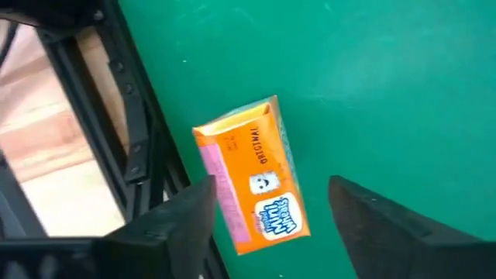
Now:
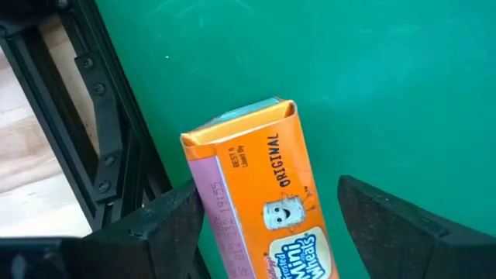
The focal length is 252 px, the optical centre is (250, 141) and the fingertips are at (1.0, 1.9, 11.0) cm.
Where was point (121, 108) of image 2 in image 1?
[146, 104]
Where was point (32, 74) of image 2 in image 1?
[70, 74]
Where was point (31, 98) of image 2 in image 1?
[69, 95]
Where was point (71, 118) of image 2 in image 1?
[101, 112]
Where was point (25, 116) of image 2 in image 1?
[61, 111]
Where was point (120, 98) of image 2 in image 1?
[144, 96]
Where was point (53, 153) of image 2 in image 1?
[86, 143]
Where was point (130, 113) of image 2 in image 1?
[152, 109]
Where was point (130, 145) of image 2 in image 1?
[153, 135]
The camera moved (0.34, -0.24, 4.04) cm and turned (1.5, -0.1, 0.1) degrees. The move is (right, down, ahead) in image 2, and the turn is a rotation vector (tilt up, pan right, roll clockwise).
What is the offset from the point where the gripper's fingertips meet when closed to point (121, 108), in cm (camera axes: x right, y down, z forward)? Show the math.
Same point in image 1: (146, 104)
Lens distortion: small
With the camera's turn undone = (146, 104) rotated by (-1.5, 0.1, -0.1) degrees = (147, 111)
Disparity in x = 147 − 121 = 26 px
Pixels from centre = 147 − 250 = -103 px
Depth = (focal length × move right − pixels from centre × move ahead) / disparity = (252 × 0.34 − (-103) × 4.04) / 26 = (85.68 − (-416.12)) / 26 = 501.8 / 26 = 19.3 cm
Right of the camera = (x − centre x) × depth / focal length = (121 − 250) × 19.3 / 252 = -9.9 cm
Down from the camera = (y − centre y) × depth / focal length = (108 − 141) × 19.3 / 252 = -2.5 cm
Offset = (right, down, depth) − fingertips = (-9.9, -2.5, 19.3) − (1.0, 1.9, 11.0) = (-10.9, -4.4, 8.3) cm
Between the fingers? no
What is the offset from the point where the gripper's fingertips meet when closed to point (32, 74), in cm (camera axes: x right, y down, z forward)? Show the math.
Same point in image 1: (70, 74)
Lens distortion: small
With the camera's turn undone = (70, 74) rotated by (-1.5, 0.1, -0.1) degrees = (72, 81)
Disparity in x = 72 − 32 = 40 px
Pixels from centre = 72 − 250 = -178 px
Depth = (focal length × move right − pixels from centre × move ahead) / disparity = (252 × 0.34 − (-178) × 4.04) / 40 = (85.68 − (-719.12)) / 40 = 804.8 / 40 = 20.1 cm
Right of the camera ≈ -17.6 cm
Down from the camera ≈ -5.5 cm
Offset = (right, down, depth) − fingertips = (-17.6, -5.5, 20.1) − (1.0, 1.9, 11.0) = (-18.6, -7.4, 9.1) cm
Between the fingers? no
